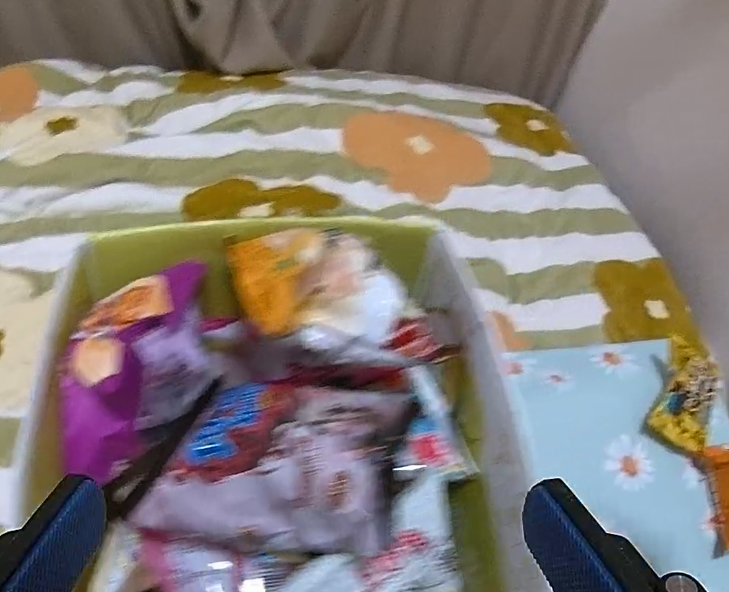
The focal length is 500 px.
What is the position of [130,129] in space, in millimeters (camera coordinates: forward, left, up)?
(889, 464, 350)

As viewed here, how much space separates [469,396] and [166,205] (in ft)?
2.144

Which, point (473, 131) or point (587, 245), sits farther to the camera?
point (473, 131)

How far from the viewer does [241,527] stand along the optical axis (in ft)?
0.685

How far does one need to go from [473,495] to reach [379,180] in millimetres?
709

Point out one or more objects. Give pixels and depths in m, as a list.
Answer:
- yellow packet (685, 399): 0.430 m

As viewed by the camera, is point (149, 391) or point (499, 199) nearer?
point (149, 391)

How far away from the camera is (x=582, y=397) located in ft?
1.498

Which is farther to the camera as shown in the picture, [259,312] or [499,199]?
[499,199]

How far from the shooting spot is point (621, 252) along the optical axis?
92.4 centimetres

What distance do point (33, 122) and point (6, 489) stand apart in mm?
754

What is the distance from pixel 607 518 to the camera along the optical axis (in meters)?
0.357

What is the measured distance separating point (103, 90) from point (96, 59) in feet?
0.282

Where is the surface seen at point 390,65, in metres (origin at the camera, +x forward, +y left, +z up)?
(1.215, -0.080, 0.610)

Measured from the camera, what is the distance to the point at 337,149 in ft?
3.054

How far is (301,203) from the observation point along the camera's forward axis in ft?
2.730

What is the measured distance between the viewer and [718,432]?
1.484 feet

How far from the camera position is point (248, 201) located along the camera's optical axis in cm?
81.2
